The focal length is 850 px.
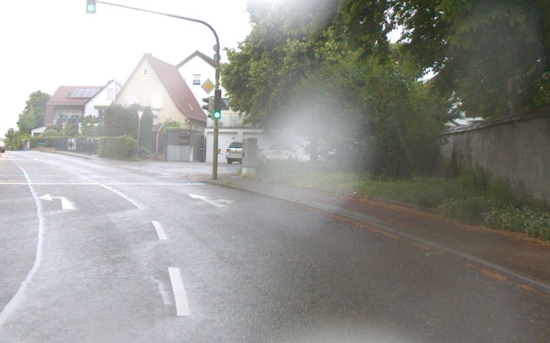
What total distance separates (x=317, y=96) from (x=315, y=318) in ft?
76.8

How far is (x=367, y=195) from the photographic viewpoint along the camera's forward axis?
21767 mm

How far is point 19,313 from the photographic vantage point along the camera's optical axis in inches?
292

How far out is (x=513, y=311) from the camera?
303 inches

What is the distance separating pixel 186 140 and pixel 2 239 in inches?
1915

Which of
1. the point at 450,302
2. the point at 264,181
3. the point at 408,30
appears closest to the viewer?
the point at 450,302

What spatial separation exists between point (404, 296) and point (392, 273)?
1.55m

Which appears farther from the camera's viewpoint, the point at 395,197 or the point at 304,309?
the point at 395,197

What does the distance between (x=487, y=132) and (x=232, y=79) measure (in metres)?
16.6

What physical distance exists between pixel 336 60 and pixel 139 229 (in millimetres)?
21894

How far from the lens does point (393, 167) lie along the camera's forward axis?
26.0 m

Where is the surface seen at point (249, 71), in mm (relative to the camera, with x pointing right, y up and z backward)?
(-1139, 4253, -37615)

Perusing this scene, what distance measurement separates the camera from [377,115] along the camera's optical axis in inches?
986

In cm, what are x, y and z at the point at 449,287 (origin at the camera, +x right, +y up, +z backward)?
(183, -116, -894)

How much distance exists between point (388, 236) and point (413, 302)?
5250 millimetres

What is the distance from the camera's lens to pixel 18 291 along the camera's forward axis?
867 cm

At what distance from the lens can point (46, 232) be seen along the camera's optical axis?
13801 millimetres

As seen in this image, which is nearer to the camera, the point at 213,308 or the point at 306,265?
the point at 213,308

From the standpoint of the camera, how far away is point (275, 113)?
3556cm

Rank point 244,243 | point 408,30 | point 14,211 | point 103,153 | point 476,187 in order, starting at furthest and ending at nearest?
point 103,153
point 408,30
point 476,187
point 14,211
point 244,243

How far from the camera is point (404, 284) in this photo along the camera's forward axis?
920cm

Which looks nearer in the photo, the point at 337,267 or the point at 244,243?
the point at 337,267

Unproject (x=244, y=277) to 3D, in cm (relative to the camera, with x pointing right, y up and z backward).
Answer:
(-34, -113, -945)
